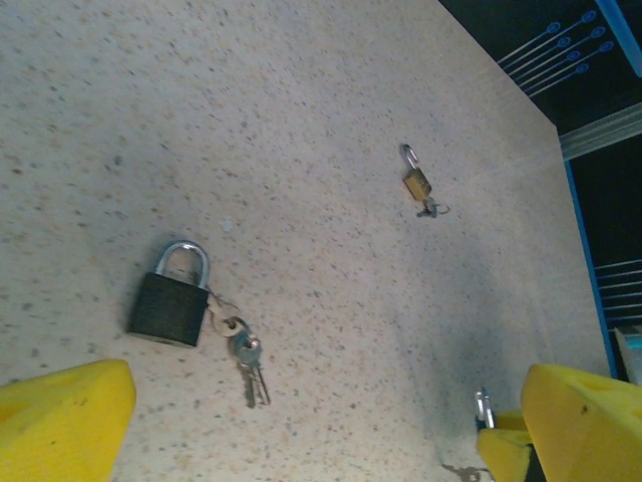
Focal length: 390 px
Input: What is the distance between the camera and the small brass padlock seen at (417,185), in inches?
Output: 13.8 in
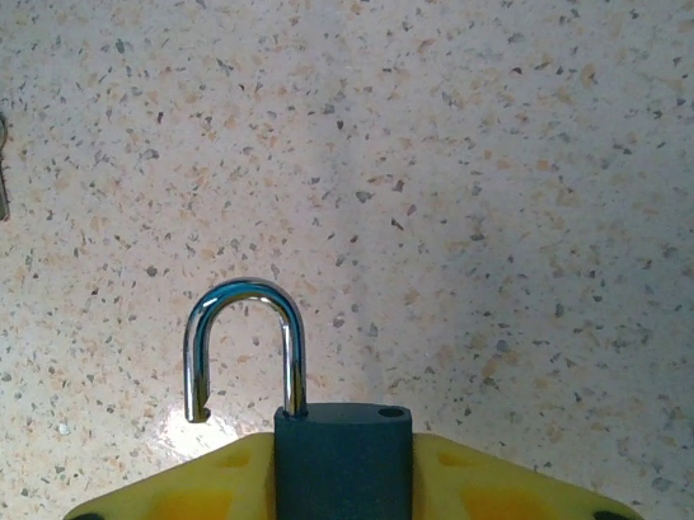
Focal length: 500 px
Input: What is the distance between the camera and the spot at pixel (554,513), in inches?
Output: 2.5 in
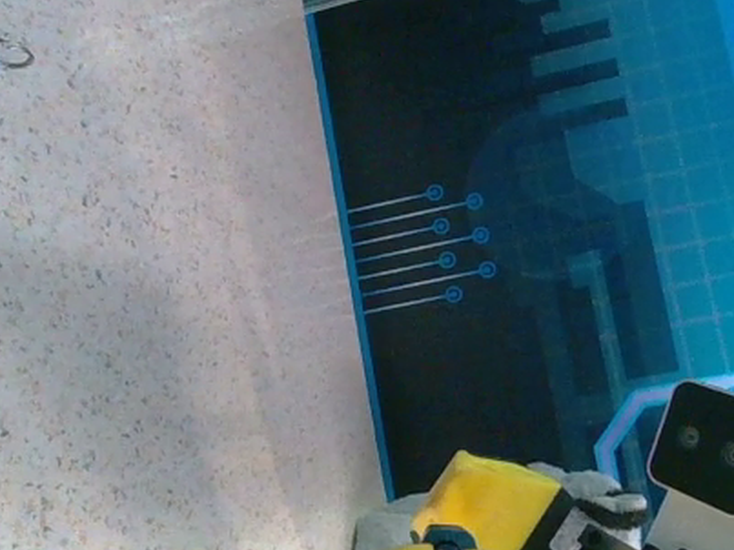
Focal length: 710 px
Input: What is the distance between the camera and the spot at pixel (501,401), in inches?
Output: 27.5 in
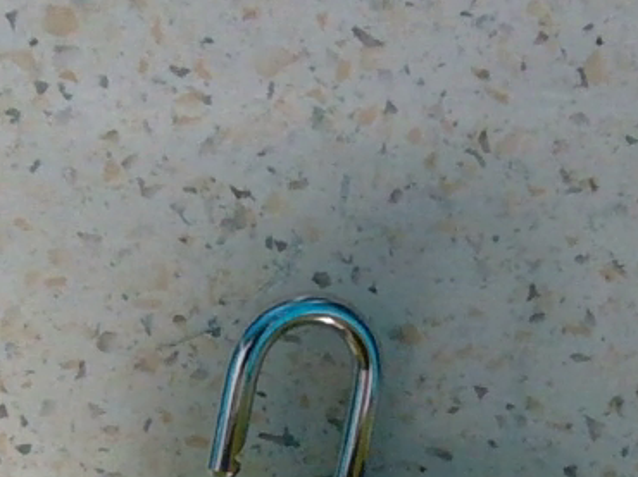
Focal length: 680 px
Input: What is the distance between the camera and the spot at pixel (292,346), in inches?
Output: 3.6 in
